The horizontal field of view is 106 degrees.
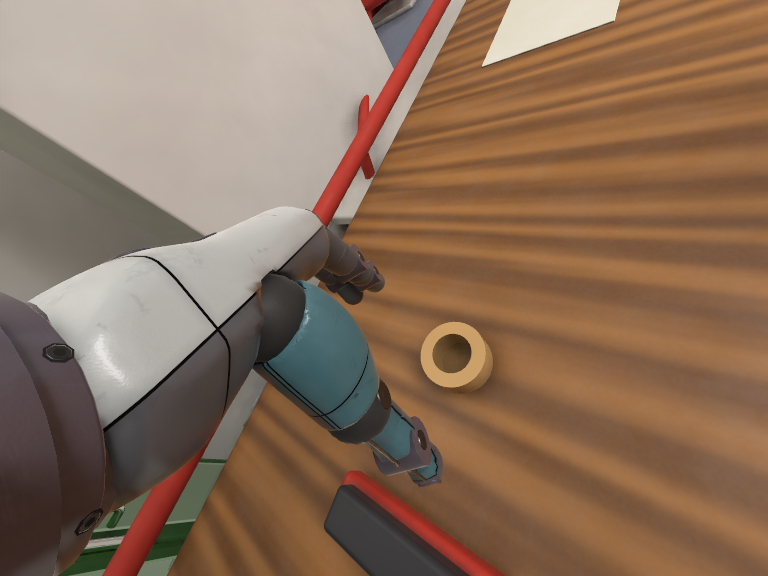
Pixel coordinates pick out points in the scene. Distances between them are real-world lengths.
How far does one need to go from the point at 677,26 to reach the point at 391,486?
643 mm

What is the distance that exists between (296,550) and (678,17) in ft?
2.558

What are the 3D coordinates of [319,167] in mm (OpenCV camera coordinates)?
(-152, -284, 688)

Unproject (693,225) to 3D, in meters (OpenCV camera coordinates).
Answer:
(0.274, -0.055, 0.259)

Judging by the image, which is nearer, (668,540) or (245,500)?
(668,540)

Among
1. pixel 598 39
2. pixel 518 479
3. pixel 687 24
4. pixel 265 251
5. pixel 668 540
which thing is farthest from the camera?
pixel 598 39

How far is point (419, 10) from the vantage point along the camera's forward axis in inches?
41.09

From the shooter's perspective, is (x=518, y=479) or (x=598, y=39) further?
(x=598, y=39)

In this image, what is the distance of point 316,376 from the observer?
98mm

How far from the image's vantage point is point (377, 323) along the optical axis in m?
0.391

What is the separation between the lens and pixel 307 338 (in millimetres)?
94

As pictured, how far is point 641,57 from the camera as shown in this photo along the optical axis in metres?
0.375

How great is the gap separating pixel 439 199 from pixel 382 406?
15.00 inches

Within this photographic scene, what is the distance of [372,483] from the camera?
27.8cm

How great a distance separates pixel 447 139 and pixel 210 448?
4.812ft

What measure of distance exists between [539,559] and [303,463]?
0.817 feet

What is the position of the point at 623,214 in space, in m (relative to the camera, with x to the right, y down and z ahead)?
(0.241, -0.074, 0.294)

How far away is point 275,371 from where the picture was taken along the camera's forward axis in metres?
0.095

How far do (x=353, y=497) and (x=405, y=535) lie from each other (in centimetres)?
5.3

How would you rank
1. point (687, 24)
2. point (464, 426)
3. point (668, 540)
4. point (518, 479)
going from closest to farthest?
1. point (668, 540)
2. point (518, 479)
3. point (464, 426)
4. point (687, 24)

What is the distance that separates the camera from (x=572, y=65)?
433 millimetres

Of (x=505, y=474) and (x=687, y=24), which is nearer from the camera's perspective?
(x=505, y=474)

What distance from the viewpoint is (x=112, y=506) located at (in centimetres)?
6.2
